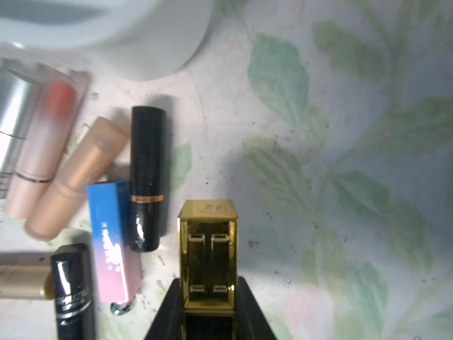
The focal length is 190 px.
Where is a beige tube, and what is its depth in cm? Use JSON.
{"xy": [104, 142], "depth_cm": 11.6}
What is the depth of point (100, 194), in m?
0.114
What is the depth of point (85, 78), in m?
0.129
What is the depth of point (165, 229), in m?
0.133
